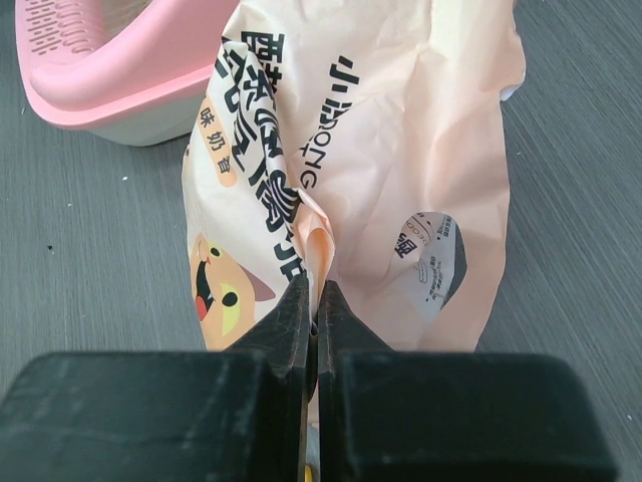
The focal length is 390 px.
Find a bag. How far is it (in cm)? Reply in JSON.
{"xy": [344, 155], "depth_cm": 15.2}
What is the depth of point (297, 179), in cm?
15.1
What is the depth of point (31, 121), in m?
0.43
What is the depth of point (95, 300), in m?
0.35
